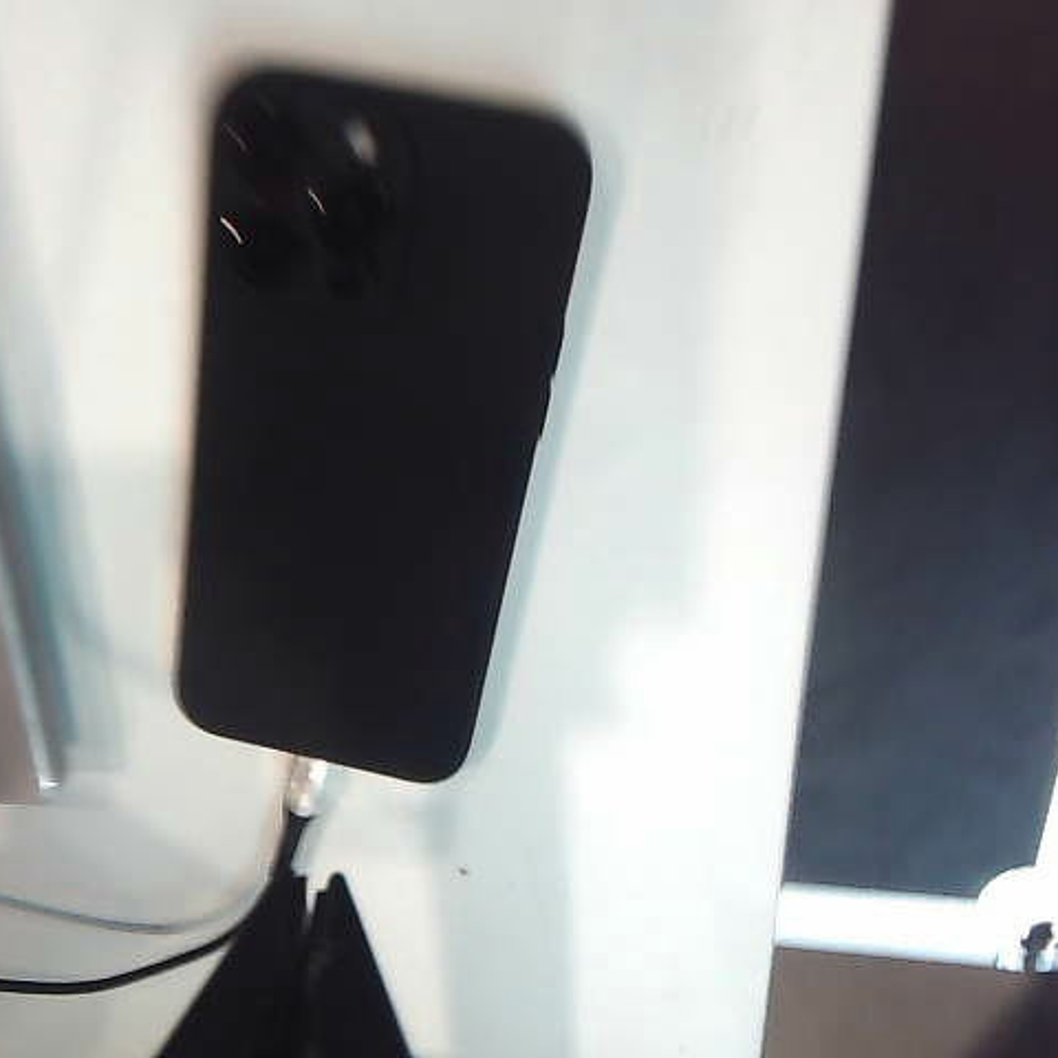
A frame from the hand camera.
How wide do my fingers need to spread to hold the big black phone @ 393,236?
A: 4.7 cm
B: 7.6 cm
B
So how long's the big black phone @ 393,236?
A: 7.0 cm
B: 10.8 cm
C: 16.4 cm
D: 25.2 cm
C
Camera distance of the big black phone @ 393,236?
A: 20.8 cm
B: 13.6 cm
A
